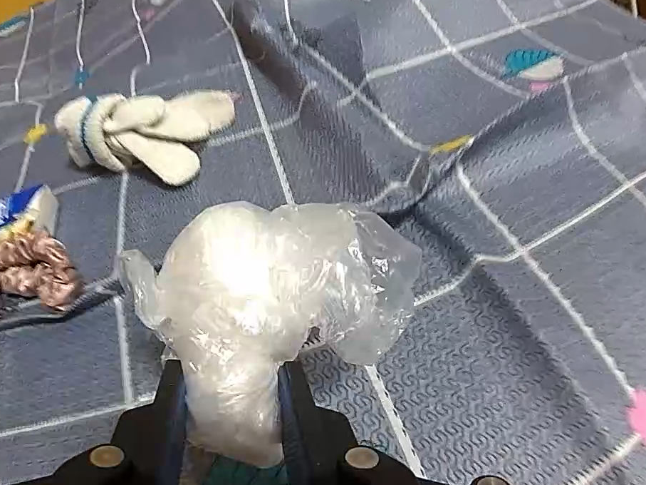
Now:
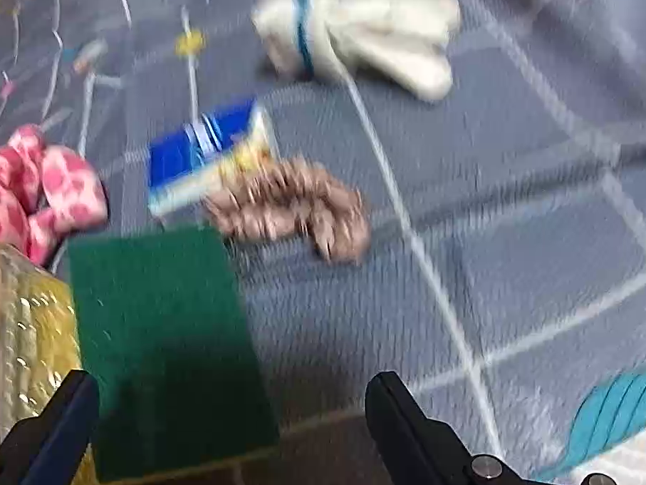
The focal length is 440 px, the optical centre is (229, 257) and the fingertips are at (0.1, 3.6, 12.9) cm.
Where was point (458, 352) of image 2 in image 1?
[124, 392]
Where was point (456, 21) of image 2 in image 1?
[227, 116]
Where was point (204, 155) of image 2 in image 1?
out of view
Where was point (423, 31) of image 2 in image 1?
[184, 129]
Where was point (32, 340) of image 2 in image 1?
out of view
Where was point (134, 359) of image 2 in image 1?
out of view
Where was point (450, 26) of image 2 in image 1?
[213, 122]
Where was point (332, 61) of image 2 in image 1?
[106, 155]
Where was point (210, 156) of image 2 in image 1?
out of view
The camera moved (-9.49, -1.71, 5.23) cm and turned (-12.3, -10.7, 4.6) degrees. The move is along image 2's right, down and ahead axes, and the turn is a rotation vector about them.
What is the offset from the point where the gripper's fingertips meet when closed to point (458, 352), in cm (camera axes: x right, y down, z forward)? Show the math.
In image 1: (124, 392)
Lens distortion: too large to triangulate
Depth by eye ≈ 14.9 cm
Right of the camera ≈ 8.7 cm
Down from the camera ≈ 3.6 cm
Offset = (right, down, depth) - fingertips = (8.7, 3.6, 14.9) - (0.1, 3.6, 12.9) = (8.6, 0.0, 2.0) cm
Between the fingers? no
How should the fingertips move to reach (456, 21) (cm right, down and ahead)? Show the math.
In image 1: (227, 116)
Lens distortion: too large to triangulate
Depth by eye ≈ 19.7 cm
Right of the camera ≈ 12.8 cm
Down from the camera ≈ -13.3 cm
Offset = (right, down, depth) - fingertips = (12.8, -13.3, 19.7) - (0.1, 3.6, 12.9) = (12.7, -16.9, 6.8) cm
Between the fingers? no
